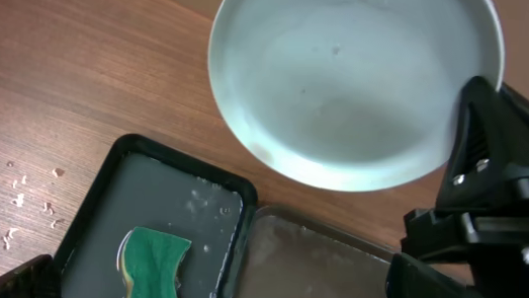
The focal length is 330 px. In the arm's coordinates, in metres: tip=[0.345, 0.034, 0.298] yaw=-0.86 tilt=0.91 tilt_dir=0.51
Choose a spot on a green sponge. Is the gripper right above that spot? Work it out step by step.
Green sponge: pixel (155, 249)
Going straight down, the gripper lands at: (155, 295)
Offset right in the picture ≈ -0.004 m
Offset up in the picture ≈ 0.047 m
Picture right, in the arm's axes = (cos(yaw), sin(yaw)) = (cos(-0.86), sin(-0.86)) = (0.652, -0.758)
Picture up, in the arm's axes = (-sin(yaw), cos(yaw)) = (0.758, 0.652)
Move = offset right * picture right + offset up * picture up = -0.004 * (0.652, -0.758) + 0.047 * (0.758, 0.652) = (0.033, 0.034) m
Goal = tip + move = (0.345, 0.034) + (0.033, 0.034) = (0.378, 0.068) m
Distance to move = sqrt(0.033^2 + 0.034^2) = 0.047 m
Lined up (within 0.02 m)? 0.047 >= 0.02, so no
